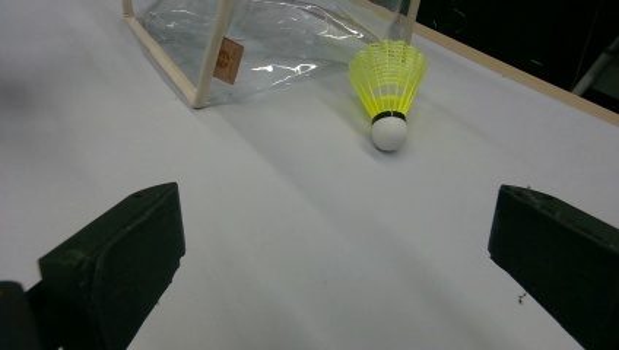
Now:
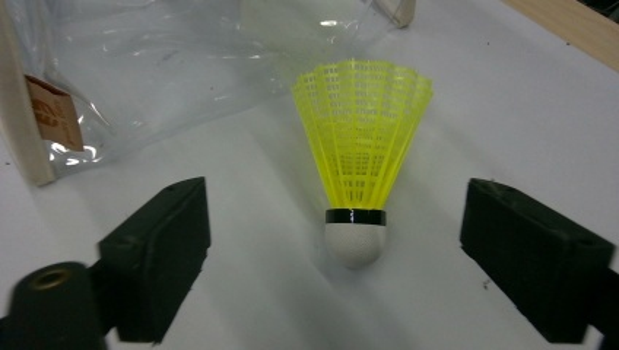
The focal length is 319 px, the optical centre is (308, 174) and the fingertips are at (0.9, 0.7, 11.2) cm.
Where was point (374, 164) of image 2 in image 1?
[399, 89]
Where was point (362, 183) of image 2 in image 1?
[393, 99]
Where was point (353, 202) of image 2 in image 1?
[388, 108]
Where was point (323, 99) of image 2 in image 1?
[371, 61]
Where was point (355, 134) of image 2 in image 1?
[389, 75]
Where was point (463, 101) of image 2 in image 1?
[444, 93]
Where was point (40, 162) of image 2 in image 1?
[205, 91]
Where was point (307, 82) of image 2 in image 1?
[361, 55]
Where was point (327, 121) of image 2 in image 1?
[373, 71]
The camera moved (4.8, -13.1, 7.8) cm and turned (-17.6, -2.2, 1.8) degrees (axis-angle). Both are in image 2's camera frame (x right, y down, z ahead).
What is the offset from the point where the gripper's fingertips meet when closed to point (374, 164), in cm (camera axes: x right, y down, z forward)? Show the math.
Same point in image 1: (399, 89)
Lens distortion: small
Without the rotation = (399, 89) rotated by (17.6, 2.2, -1.8) degrees = (422, -35)
Shift in y = -35 - 164 = -199 px
Pixels from centre = -35 - 174 = -209 px
Depth = (focal length * move down - pixels from centre * move ahead) / shift = (319 * (-13.1) - (-209) * 7.8) / (-199) = (-4178.9 - (-1630.2)) / (-199) = -2548.7 / (-199) = 12.8 cm
Right of the camera = (x - centre x) * depth / focal length = (374 - 308) * 12.8 / 319 = 2.6 cm
Down from the camera = (y - centre y) * depth / focal length = (164 - 174) * 12.8 / 319 = -0.4 cm
Offset = (right, down, depth) - fingertips = (2.6, -0.4, 12.8) - (0.9, 0.7, 11.2) = (1.7, -1.1, 1.6) cm
Between the fingers? no
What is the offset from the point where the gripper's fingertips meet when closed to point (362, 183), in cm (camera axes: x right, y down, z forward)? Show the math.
Same point in image 1: (393, 99)
Lens distortion: small
Without the rotation = (393, 99) rotated by (17.6, 2.2, -1.8) degrees = (414, -22)
Shift in y = -22 - 183 = -205 px
Pixels from centre = -22 - 174 = -196 px
Depth = (focal length * move down - pixels from centre * move ahead) / shift = (319 * (-13.1) - (-196) * 7.8) / (-205) = (-4178.9 - (-1528.8)) / (-205) = -2650.1 / (-205) = 12.9 cm
Right of the camera = (x - centre x) * depth / focal length = (362 - 308) * 12.9 / 319 = 2.2 cm
Down from the camera = (y - centre y) * depth / focal length = (183 - 174) * 12.9 / 319 = 0.4 cm
Offset = (right, down, depth) - fingertips = (2.2, 0.4, 12.9) - (0.9, 0.7, 11.2) = (1.3, -0.3, 1.7) cm
Between the fingers? no
